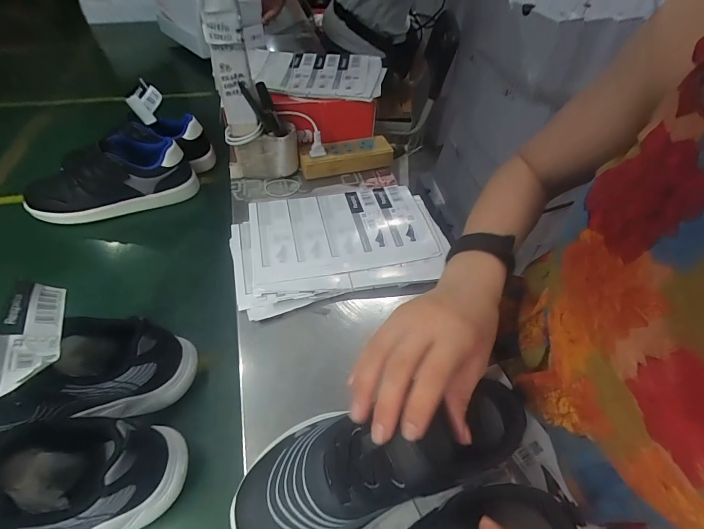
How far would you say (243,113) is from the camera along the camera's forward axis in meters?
0.489

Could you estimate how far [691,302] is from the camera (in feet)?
0.583

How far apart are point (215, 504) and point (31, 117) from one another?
0.857m

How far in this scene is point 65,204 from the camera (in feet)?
1.643

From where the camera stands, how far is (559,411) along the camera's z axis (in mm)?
263

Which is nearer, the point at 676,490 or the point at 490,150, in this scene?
the point at 676,490

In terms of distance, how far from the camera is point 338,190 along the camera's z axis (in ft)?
1.841

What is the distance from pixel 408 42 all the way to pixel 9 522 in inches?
49.22

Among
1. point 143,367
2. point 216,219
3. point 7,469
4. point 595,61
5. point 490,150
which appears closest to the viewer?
point 7,469

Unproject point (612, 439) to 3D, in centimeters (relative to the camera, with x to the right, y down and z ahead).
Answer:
(16.8, 11.3, 22.5)

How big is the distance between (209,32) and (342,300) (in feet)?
1.165

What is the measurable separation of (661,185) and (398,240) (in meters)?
0.291

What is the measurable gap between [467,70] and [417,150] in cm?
97.8

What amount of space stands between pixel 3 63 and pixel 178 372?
3.176 ft

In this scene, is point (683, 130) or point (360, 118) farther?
point (360, 118)

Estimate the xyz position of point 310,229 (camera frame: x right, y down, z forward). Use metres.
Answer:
(-0.056, -0.048, 0.470)

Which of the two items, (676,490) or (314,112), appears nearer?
(676,490)

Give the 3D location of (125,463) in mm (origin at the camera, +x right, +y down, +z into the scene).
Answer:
(-163, 143, 250)

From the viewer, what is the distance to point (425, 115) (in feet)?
3.520

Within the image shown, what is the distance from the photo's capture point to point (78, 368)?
0.308 meters

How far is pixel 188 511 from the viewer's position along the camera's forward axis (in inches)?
11.70

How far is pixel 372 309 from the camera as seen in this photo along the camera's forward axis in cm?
41.6

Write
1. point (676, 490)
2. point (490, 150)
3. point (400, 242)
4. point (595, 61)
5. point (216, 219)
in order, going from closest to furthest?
point (676, 490) → point (400, 242) → point (216, 219) → point (595, 61) → point (490, 150)
